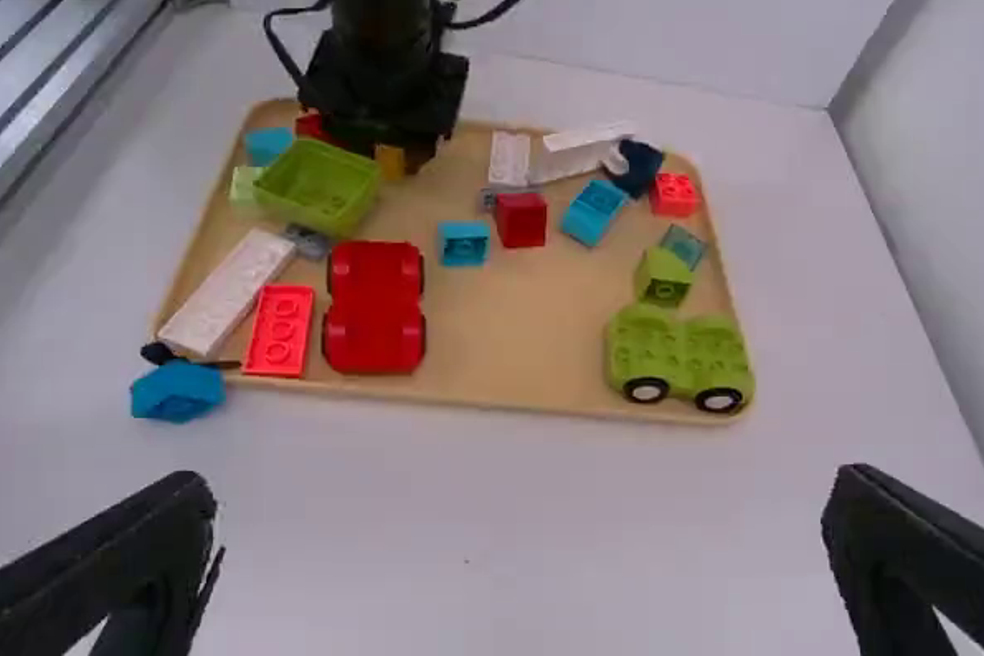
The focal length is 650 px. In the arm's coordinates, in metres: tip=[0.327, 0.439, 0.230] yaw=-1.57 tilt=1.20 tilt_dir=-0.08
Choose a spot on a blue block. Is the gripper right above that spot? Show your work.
Blue block: pixel (180, 390)
Spot straight below the gripper: below the image
Error right in the image ≈ -0.140 m
Error up in the image ≈ 0.142 m
Image right, in the arm's axes = (cos(yaw), sin(yaw)) = (cos(-1.57), sin(-1.57)) = (0.001, -1.000)
Image up, in the arm's axes = (-sin(yaw), cos(yaw)) = (1.000, 0.001)
Move = error right × image right + error up × image up = -0.140 × (0.001, -1.000) + 0.142 × (1.000, 0.001) = (0.142, 0.140) m
New position = tip + move = (0.327, 0.439) + (0.142, 0.140) = (0.469, 0.579) m
Distance to move = √(0.142² + 0.140²) = 0.199 m
Lined up (within 0.02 m)? 0.199 ≥ 0.02, so no
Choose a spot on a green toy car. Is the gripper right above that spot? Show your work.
Green toy car: pixel (661, 357)
Spot straight below the gripper: below the image
Error right in the image ≈ 0.134 m
Error up in the image ≈ 0.197 m
Image right, in the arm's axes = (cos(yaw), sin(yaw)) = (cos(-1.57), sin(-1.57)) = (0.001, -1.000)
Image up, in the arm's axes = (-sin(yaw), cos(yaw)) = (1.000, 0.001)
Move = error right × image right + error up × image up = 0.134 × (0.001, -1.000) + 0.197 × (1.000, 0.001) = (0.197, -0.134) m
New position = tip + move = (0.327, 0.439) + (0.197, -0.134) = (0.524, 0.305) m
Distance to move = √(0.197² + (-0.134)²) = 0.238 m
Lined up (within 0.02 m)? 0.238 ≥ 0.02, so no
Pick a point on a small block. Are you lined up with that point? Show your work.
Small block: pixel (264, 144)
Spot straight below the gripper: below the image
Error right in the image ≈ -0.146 m
Error up in the image ≈ 0.340 m
Image right, in the arm's axes = (cos(yaw), sin(yaw)) = (cos(-1.57), sin(-1.57)) = (0.001, -1.000)
Image up, in the arm's axes = (-sin(yaw), cos(yaw)) = (1.000, 0.001)
Move = error right × image right + error up × image up = -0.146 × (0.001, -1.000) + 0.340 × (1.000, 0.001) = (0.340, 0.146) m
New position = tip + move = (0.327, 0.439) + (0.340, 0.146) = (0.667, 0.585) m
Distance to move = √(0.340² + 0.146²) = 0.370 m
Lined up (within 0.02 m)? 0.370 ≥ 0.02, so no
